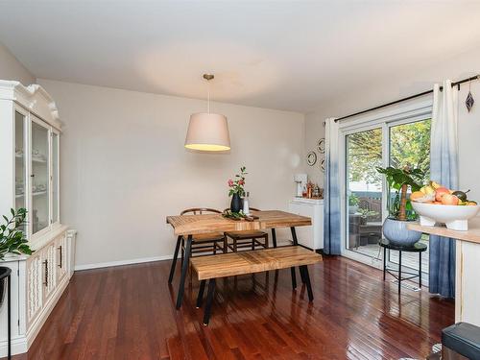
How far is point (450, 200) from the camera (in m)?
1.43
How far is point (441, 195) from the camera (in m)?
1.49
